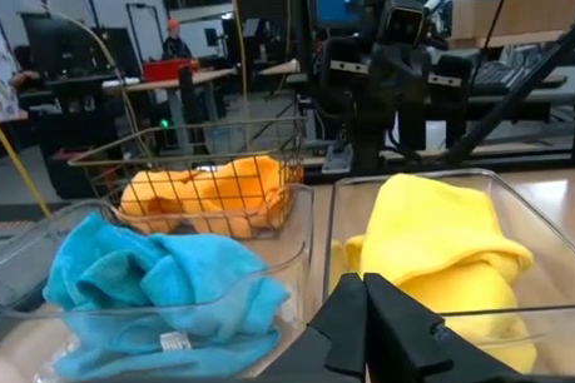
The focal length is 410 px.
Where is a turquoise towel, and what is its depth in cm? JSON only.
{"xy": [164, 275], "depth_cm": 33.1}
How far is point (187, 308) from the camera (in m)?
0.305
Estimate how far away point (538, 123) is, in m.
0.987
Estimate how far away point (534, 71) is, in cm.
62.3
